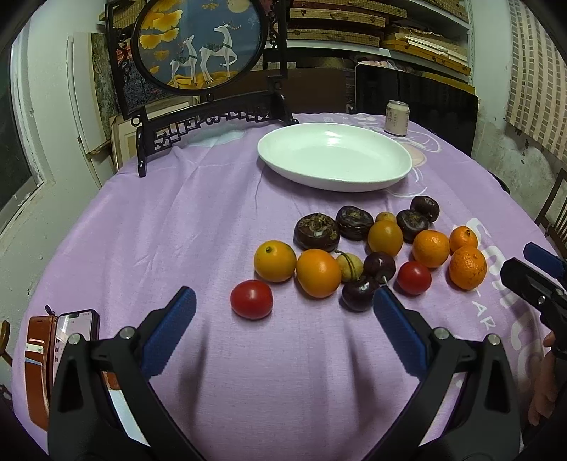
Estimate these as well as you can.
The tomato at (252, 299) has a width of 1.3 inches.
